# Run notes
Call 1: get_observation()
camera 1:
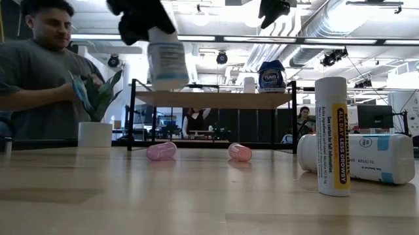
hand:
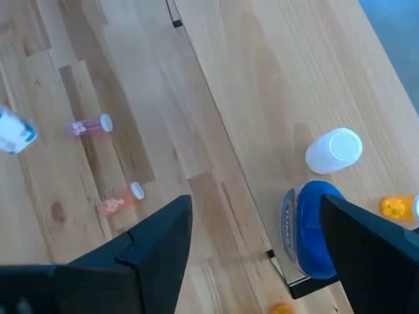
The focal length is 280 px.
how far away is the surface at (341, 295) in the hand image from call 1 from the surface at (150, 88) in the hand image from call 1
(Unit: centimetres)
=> Around 42.7 centimetres.
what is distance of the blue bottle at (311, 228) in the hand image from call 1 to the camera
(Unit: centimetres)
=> Around 18.8 centimetres.
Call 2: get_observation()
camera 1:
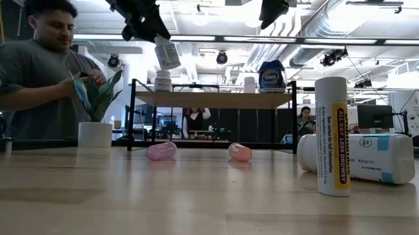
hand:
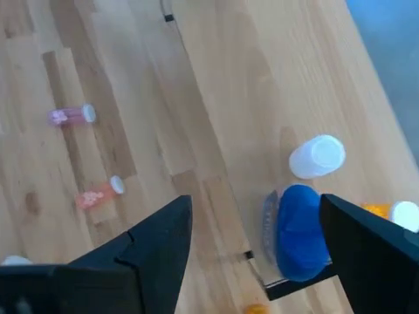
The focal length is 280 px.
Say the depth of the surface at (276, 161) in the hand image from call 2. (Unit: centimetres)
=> Around 28.6 centimetres.
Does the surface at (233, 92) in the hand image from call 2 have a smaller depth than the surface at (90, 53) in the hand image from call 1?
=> Yes.
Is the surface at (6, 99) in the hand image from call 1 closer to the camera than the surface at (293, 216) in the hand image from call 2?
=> No.
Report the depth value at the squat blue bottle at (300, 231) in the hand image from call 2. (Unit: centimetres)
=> Around 18.9 centimetres.
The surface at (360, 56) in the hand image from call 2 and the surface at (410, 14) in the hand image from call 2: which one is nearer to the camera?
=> The surface at (360, 56) in the hand image from call 2.
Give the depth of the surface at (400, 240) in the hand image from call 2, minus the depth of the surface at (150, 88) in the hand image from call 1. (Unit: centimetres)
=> -39.8 centimetres.
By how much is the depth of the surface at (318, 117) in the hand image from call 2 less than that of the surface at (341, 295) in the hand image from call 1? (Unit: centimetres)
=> 10.0 centimetres.
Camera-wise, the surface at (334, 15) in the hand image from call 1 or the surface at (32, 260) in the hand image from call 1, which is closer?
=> The surface at (334, 15) in the hand image from call 1.
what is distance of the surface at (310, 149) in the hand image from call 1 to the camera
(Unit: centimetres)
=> Around 26.7 centimetres.
